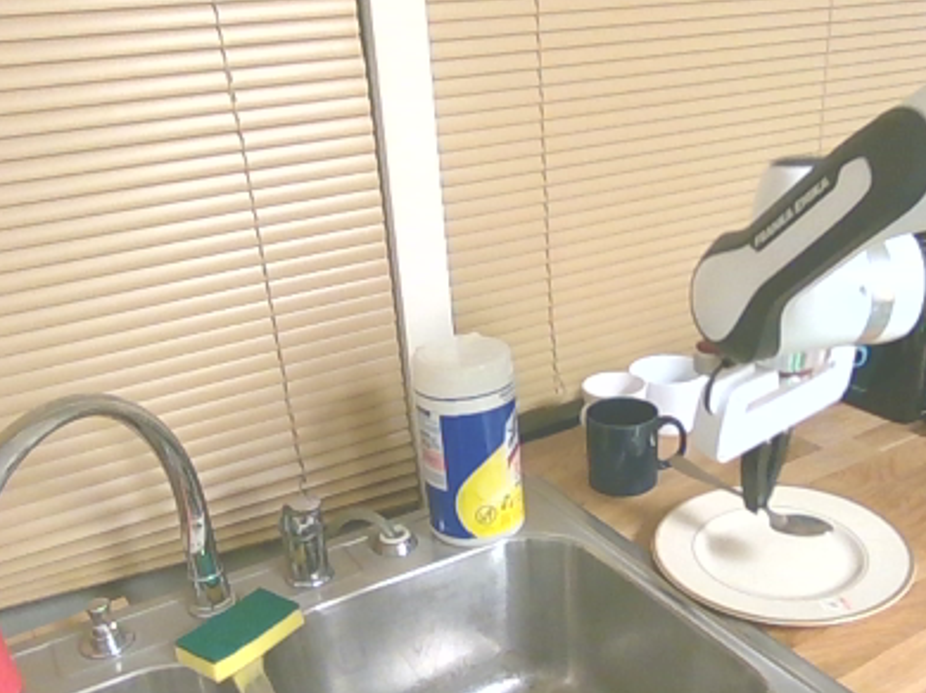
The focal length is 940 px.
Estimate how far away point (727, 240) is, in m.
0.70
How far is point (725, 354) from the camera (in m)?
0.72
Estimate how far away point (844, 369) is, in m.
0.91
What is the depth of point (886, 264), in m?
0.70
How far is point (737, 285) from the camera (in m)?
0.68
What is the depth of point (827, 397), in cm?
91.4
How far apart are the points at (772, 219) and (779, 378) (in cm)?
23.8
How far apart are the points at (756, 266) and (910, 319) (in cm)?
14.4
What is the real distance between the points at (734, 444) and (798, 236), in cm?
26.9
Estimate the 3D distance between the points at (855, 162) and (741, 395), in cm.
28.6
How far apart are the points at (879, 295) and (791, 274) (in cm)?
10.9
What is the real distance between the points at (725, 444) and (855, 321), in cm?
17.6
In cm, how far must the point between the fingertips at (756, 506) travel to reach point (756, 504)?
1.3
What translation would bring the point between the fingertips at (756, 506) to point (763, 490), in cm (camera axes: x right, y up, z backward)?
-0.1, 1.9, 2.9
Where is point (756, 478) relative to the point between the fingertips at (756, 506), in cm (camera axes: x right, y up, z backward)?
-0.9, 3.1, 3.1
